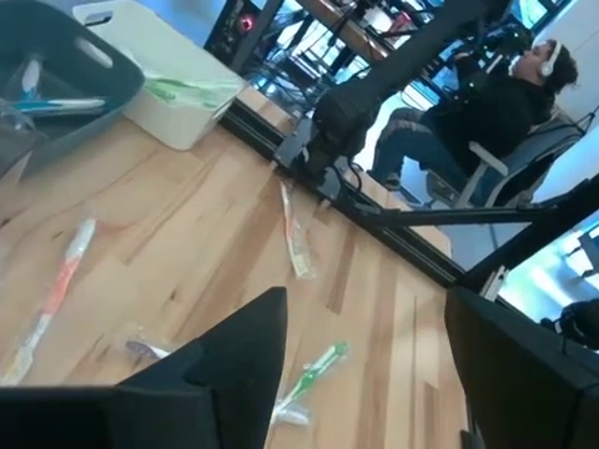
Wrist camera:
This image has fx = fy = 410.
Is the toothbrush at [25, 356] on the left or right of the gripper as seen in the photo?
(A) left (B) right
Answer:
A
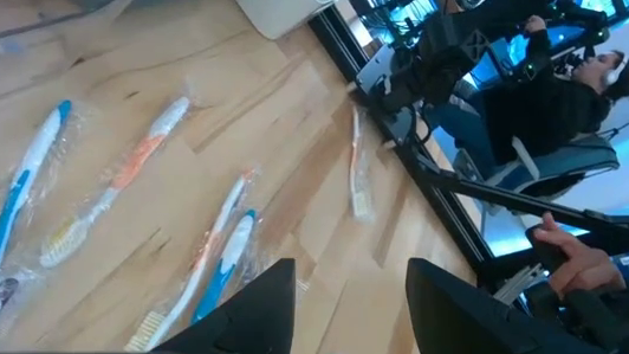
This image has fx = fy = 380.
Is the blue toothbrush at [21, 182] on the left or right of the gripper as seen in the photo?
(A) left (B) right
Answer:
A
